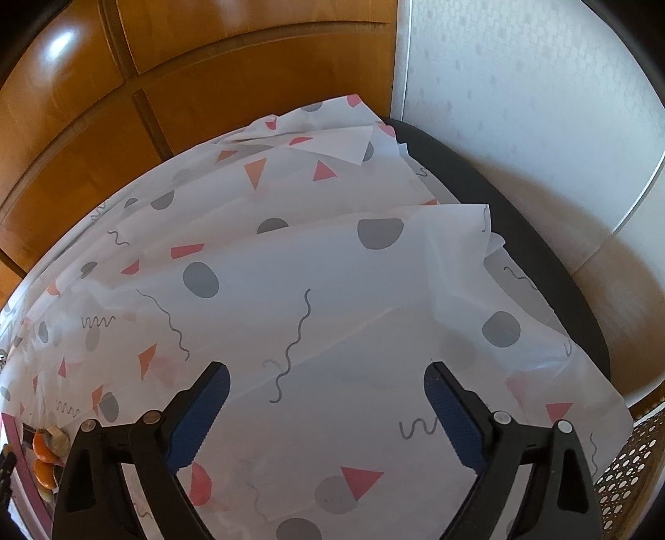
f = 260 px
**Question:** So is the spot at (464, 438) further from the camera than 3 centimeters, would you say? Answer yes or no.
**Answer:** Yes.

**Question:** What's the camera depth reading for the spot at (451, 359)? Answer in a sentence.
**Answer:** The z-distance from the camera to the spot at (451, 359) is 16.7 centimeters.

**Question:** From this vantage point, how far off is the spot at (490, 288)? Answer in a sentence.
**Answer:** Measured from the camera, the spot at (490, 288) is 19.2 centimeters away.

